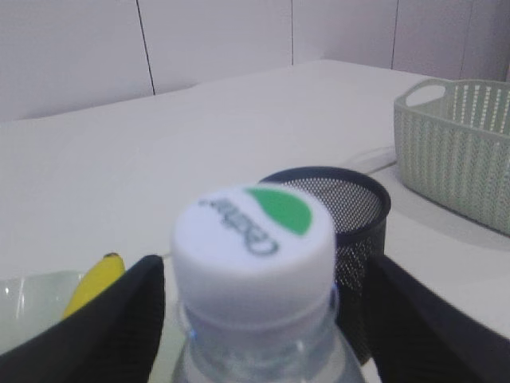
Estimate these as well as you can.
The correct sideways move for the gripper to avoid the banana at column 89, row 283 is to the right.
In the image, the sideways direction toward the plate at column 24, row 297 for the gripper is left.
